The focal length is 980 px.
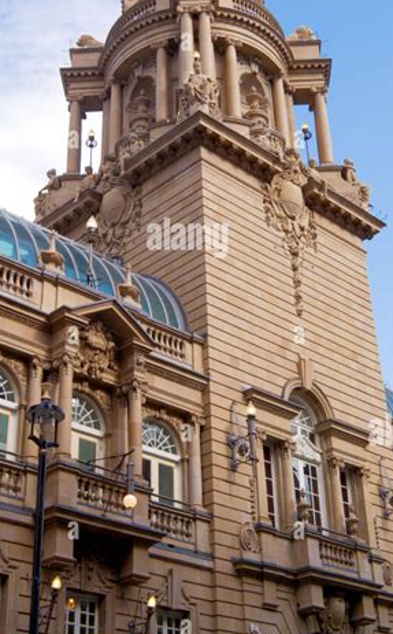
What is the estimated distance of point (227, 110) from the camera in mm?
43925

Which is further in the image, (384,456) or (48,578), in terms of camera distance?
(384,456)

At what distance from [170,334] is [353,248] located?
46.6 feet

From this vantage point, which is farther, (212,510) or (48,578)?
(212,510)

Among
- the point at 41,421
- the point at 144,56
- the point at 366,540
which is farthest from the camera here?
the point at 144,56

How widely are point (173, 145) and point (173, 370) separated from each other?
10.9 metres

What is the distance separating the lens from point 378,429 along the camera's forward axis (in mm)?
40217

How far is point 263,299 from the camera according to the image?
123 ft

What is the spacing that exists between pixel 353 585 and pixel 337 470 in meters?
4.85

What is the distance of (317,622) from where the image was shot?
32.3 m

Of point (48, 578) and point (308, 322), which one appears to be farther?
point (308, 322)

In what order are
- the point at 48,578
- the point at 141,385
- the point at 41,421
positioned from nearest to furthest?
1. the point at 41,421
2. the point at 48,578
3. the point at 141,385

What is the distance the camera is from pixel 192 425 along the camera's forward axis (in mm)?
32597

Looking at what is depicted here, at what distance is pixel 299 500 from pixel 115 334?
939cm

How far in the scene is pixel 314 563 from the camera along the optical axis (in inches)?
1265

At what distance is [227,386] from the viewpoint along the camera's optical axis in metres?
33.9

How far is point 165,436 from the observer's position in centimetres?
3232

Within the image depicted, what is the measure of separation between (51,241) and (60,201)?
1531 centimetres

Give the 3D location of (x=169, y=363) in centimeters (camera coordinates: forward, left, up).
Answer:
(3208, 89, -151)

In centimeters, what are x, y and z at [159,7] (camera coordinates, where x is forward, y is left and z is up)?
(4736, 180, 1508)

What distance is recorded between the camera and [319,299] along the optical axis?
132 ft

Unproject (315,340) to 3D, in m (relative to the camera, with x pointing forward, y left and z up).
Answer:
(38.90, -4.69, -0.91)

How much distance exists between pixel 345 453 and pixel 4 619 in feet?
54.1
